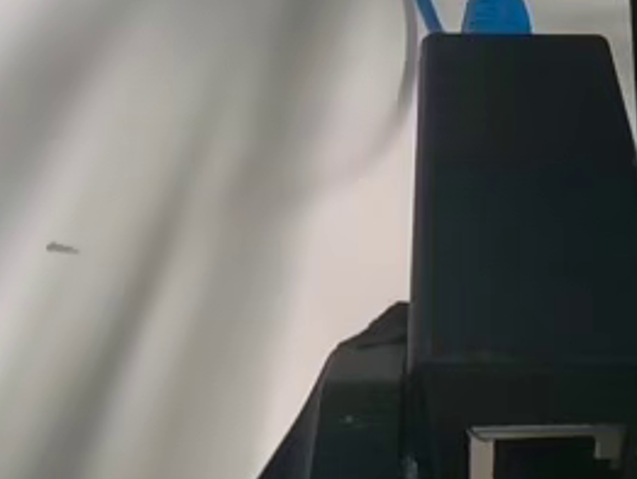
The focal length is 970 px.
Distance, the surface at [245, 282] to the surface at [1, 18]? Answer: approx. 9 cm
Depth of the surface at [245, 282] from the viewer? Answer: approx. 23 cm
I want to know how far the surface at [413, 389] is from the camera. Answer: approx. 7 cm
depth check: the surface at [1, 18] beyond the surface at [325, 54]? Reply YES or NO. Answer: NO
